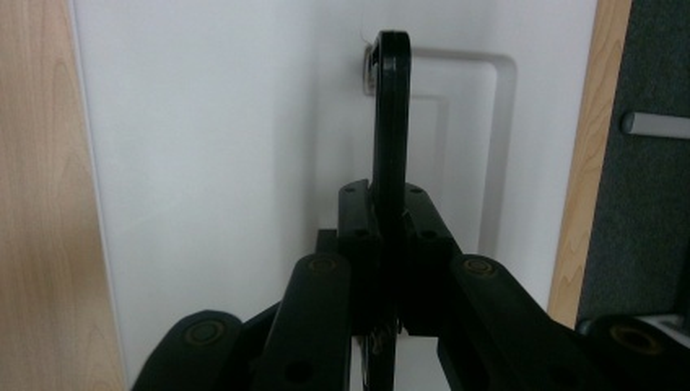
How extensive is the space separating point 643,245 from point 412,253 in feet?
5.263

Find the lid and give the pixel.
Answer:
[471,145]

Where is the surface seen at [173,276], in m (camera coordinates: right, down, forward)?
(-0.132, 0.062, 0.271)

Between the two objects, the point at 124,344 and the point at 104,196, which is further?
the point at 124,344

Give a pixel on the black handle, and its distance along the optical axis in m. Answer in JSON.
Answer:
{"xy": [389, 114], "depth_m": 0.085}

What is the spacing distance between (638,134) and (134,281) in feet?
4.725

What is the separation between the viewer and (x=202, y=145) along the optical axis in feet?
0.842

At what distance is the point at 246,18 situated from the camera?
0.245 metres

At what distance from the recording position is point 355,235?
0.082 m

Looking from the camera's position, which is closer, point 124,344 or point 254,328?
point 254,328

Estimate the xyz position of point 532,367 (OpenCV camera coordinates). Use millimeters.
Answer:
(26, 24, 49)

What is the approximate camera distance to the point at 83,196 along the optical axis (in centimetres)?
24.3

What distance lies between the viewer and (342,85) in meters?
0.272

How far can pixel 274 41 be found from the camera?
0.253 m

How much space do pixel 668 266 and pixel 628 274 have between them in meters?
0.191

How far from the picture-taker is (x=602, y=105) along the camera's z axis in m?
0.349

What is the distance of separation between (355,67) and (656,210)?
1483mm

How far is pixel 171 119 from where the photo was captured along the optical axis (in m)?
0.247

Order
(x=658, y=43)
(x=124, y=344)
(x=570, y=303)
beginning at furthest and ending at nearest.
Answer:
(x=658, y=43) → (x=570, y=303) → (x=124, y=344)
